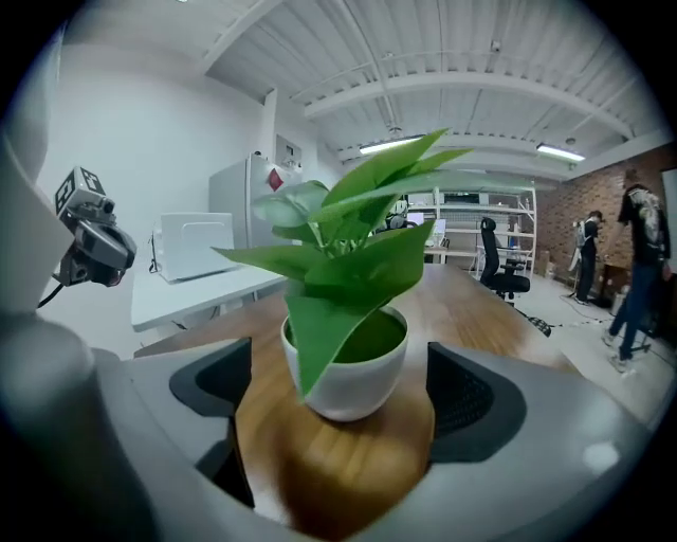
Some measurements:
Can you tell if the spot at pixel (x=215, y=262) is more than 100 centimetres away from the camera? Yes or no? -> No
Tell me the distance between the camera and the spot at pixel (x=449, y=296). No need to be exact. Don't use digits. -> Thirty-six centimetres
Give me the difference in range between the spot at pixel (x=443, y=233) and the spot at pixel (x=230, y=138), the first being farther. No need to be exact. Don't use digits. -> Eighty-one centimetres
